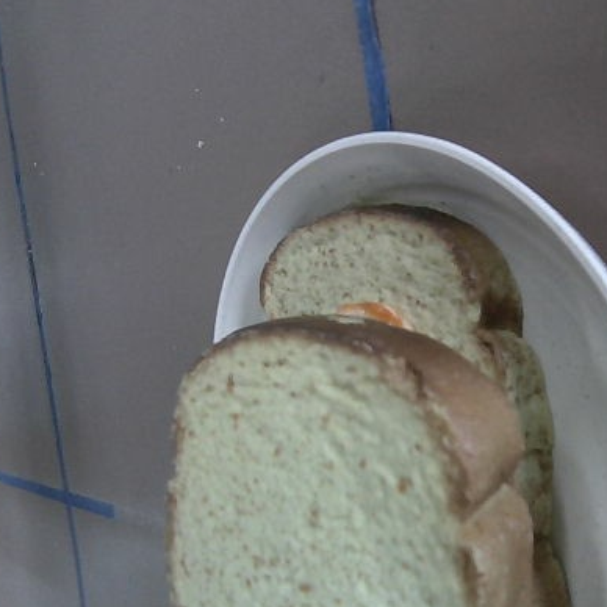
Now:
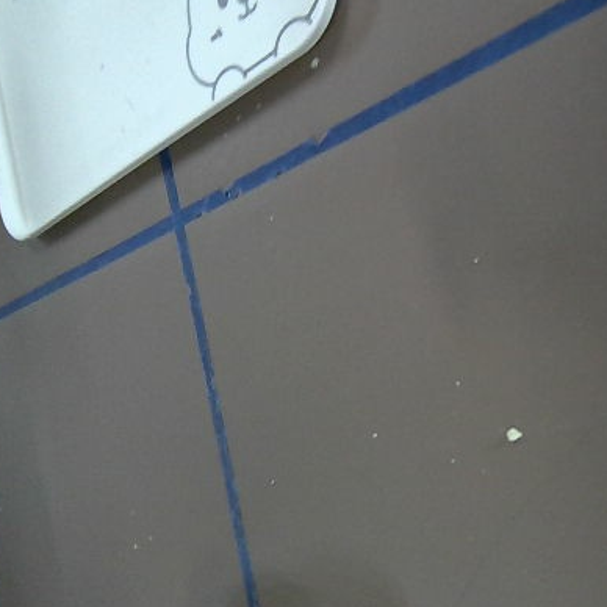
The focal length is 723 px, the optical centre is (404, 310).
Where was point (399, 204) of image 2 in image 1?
out of view
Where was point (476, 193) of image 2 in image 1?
out of view
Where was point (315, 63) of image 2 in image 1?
out of view
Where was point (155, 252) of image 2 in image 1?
out of view
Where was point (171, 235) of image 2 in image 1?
out of view
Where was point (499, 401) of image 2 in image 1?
out of view
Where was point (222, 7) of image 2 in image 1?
out of view
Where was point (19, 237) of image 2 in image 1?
out of view
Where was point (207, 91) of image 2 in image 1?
out of view
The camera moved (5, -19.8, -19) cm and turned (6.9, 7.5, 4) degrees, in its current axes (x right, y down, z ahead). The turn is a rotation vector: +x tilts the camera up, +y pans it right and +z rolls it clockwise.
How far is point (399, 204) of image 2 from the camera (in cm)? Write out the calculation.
Same point in image 1: out of view, so can't triangulate
Depth by eye ~ 34.6 cm
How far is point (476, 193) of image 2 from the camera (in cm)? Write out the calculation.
Same point in image 1: out of view, so can't triangulate
Depth by eye ~ 31.9 cm
